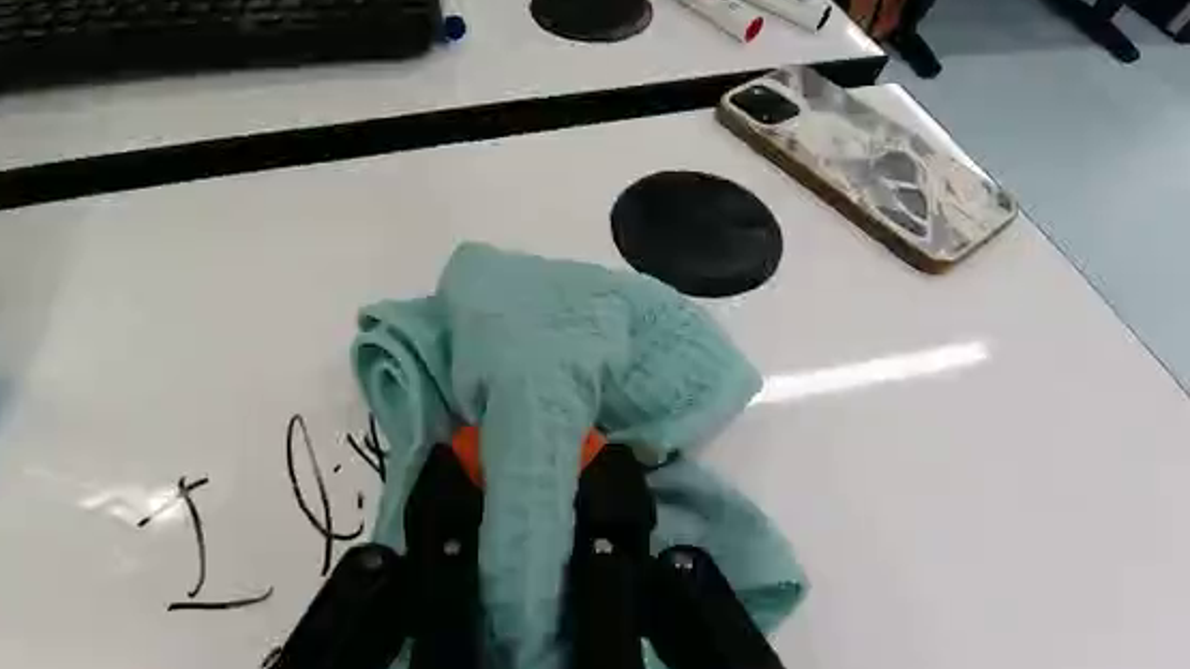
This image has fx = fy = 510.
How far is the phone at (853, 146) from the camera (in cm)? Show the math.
True span: about 15.8 cm
Opposite edges: (760, 77), (982, 241)
Span in the image = sqrt((982 - 760)^2 + (241 - 77)^2) = 276 px
Distance from the camera = focal length * true span / span in the image = 510 * 15.8 / 276 = 29.2 cm
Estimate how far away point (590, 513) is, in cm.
12.5
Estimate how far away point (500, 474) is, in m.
0.12
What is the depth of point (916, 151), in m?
0.29
